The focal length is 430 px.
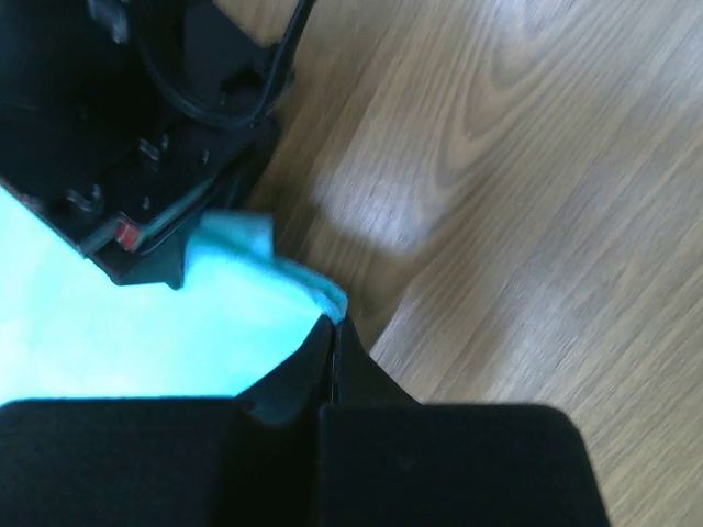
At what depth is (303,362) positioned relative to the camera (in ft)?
0.323

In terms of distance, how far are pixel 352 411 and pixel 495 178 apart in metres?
0.149

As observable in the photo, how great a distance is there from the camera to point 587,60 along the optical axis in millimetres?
147

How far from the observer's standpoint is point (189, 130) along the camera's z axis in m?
0.115

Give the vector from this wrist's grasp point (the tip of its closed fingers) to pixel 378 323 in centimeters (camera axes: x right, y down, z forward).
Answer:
(1.7, 0.5, 4.2)

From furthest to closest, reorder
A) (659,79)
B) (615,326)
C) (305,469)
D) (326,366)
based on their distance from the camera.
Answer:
(615,326)
(659,79)
(326,366)
(305,469)

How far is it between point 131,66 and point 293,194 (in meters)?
0.093

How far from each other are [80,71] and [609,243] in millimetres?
171

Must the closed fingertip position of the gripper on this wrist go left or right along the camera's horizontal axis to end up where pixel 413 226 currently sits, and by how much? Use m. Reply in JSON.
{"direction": "right", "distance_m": 0.031}

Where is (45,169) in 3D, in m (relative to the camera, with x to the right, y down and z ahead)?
(-0.069, -0.022, 0.096)

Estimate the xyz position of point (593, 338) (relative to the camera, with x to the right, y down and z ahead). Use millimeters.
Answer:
(94, 27, 167)

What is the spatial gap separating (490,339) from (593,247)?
53mm

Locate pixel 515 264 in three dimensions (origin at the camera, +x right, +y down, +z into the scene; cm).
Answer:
(6.4, -0.2, 16.9)

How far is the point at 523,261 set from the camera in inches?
6.62

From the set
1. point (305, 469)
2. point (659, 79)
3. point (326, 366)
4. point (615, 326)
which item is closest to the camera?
point (305, 469)

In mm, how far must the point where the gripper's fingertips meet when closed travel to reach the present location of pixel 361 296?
43

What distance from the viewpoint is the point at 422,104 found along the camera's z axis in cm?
16.5

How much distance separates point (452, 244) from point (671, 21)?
10.1cm

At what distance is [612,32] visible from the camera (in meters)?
0.143

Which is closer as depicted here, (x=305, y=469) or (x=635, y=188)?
(x=305, y=469)

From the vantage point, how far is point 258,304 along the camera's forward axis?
17.1cm

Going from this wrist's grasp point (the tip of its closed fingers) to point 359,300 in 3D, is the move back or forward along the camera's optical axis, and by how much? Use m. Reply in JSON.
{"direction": "forward", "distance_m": 0.042}

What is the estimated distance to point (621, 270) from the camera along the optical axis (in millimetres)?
159

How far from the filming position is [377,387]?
84 mm

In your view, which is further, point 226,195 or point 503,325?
point 503,325

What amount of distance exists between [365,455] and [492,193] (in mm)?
150
